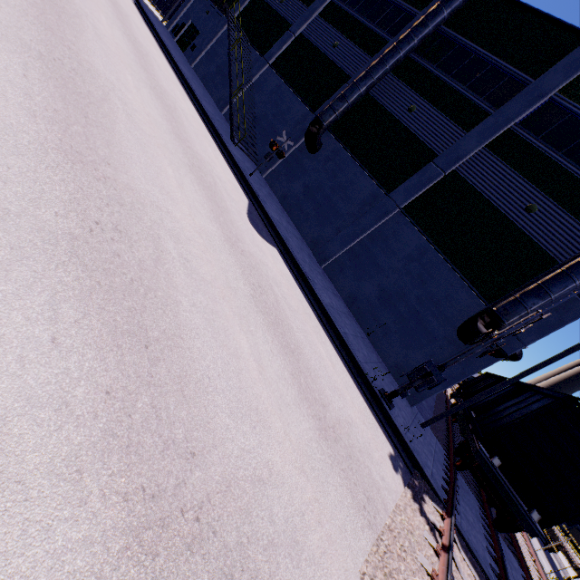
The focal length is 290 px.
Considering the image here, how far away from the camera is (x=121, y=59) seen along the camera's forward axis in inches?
396

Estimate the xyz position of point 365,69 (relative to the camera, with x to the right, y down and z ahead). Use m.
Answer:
(4.09, -11.91, 15.66)

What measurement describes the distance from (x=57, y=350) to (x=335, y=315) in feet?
31.6

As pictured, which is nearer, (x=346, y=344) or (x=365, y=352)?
(x=346, y=344)

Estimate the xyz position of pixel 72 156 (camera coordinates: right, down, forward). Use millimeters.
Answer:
(-3339, -2056, 4461)

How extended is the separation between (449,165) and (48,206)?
50.9 feet

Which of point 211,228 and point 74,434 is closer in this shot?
point 74,434

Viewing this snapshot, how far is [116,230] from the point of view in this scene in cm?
422

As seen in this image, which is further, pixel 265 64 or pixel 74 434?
pixel 265 64

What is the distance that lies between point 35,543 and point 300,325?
6661 millimetres

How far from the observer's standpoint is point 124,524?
2195 millimetres

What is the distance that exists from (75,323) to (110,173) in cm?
333

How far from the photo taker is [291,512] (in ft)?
11.9

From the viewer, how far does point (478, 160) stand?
13.5 meters

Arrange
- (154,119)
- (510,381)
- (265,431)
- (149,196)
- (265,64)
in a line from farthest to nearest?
1. (265,64)
2. (510,381)
3. (154,119)
4. (149,196)
5. (265,431)

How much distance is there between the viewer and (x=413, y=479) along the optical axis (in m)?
7.66

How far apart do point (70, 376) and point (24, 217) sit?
1905 mm

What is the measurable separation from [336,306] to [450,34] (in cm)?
1591

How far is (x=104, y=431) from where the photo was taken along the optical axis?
2473mm

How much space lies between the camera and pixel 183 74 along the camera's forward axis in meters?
18.5

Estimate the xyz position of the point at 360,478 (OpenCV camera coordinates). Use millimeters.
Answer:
(1348, 3627, 5566)

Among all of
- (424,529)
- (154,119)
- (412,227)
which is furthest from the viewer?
(412,227)

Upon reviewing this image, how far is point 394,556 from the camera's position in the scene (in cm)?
474
